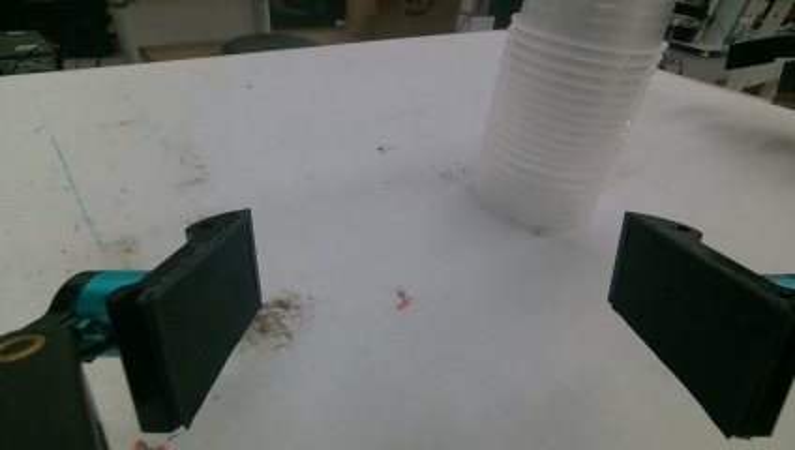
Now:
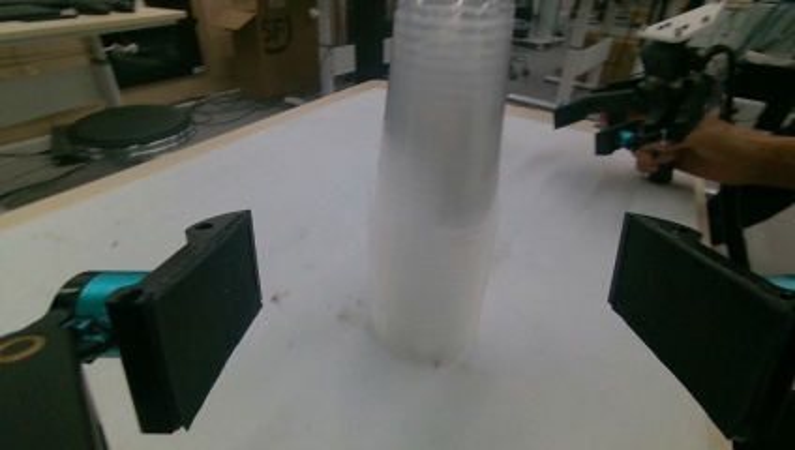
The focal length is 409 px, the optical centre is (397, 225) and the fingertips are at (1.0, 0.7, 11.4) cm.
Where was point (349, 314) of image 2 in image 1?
[452, 175]
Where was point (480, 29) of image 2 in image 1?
out of view
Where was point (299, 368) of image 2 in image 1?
[393, 200]
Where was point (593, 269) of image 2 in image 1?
[735, 203]
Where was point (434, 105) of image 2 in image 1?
out of view
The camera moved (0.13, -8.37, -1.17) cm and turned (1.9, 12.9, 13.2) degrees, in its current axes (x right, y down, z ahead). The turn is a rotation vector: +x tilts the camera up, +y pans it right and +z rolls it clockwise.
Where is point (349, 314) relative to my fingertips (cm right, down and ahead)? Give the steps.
Match in image 1: (452, 175)
Lens distortion: small
Corrected for the turn = (452, 175) rotated by (-1.9, -12.9, -13.2) degrees = (349, 188)
Parallax in y = 188 - 314 = -126 px
Pixels from centre = 188 - 225 = -37 px
Depth = (focal length * move down - pixels from centre * move ahead) / parallax = (409 * (-8.37) - (-37) * (-1.17)) / (-126) = (-3423.33 - 43.29) / (-126) = -3466.62 / (-126) = 27.5 cm
Right of the camera = (x - centre x) * depth / focal length = (349 - 397) * 27.5 / 409 = -3.2 cm
Down from the camera = (y - centre y) * depth / focal length = (314 - 225) * 27.5 / 409 = 6.0 cm
From the fingertips = (right, down, depth) - fingertips = (-3.2, 6.0, 27.5) - (1.0, 0.7, 11.4) = (-4.2, 5.3, 16.1) cm
Between the fingers? no
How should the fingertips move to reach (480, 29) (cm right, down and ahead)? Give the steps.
Match in image 1: out of view, so can't triangulate
Depth: about 15.9 cm
Right of the camera = (x - centre x) * depth / focal length = (480 - 397) * 15.9 / 409 = 3.2 cm
Down from the camera = (y - centre y) * depth / focal length = (29 - 225) * 15.9 / 409 = -7.6 cm
From the fingertips = (right, down, depth) - fingertips = (3.2, -7.6, 15.9) - (1.0, 0.7, 11.4) = (2.2, -8.3, 4.5) cm
Between the fingers? no
